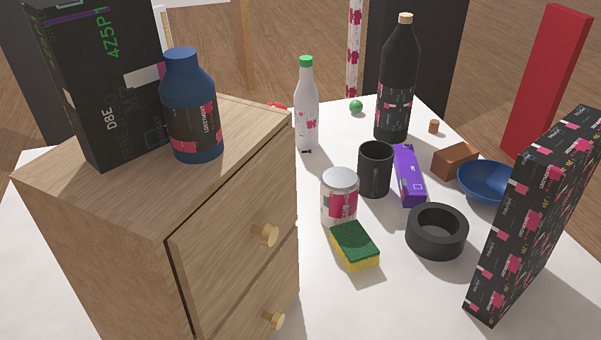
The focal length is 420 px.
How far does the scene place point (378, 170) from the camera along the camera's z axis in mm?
852

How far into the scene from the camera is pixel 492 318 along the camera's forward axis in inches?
25.29

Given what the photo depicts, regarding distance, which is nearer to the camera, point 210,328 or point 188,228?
point 188,228

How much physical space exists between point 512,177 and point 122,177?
0.449m

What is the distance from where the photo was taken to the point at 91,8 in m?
0.347

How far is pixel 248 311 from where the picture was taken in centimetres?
53.4

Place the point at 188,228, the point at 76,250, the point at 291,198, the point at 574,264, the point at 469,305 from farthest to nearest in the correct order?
the point at 574,264
the point at 469,305
the point at 291,198
the point at 76,250
the point at 188,228

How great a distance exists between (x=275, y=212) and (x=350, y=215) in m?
0.313

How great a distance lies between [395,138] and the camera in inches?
41.46

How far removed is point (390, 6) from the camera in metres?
2.022

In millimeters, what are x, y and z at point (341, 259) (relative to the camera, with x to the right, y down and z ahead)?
(76, 164, 764)

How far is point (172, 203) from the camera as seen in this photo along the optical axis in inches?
15.06

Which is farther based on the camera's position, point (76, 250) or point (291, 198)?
point (291, 198)

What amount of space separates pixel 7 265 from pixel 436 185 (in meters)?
0.870

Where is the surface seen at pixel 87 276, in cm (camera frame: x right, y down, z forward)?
(-24.3, 12.2, 47.7)

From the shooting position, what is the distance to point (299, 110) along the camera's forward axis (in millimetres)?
986

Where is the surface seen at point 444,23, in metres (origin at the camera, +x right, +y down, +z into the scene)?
(0.743, -0.761, 2.163)

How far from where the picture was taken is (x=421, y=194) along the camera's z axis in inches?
33.61

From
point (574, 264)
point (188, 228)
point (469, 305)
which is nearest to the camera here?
point (188, 228)

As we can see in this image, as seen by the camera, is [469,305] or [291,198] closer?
[291,198]

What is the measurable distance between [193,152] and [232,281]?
0.155m

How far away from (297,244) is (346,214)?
19.8 centimetres

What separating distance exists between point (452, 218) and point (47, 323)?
28.61 inches
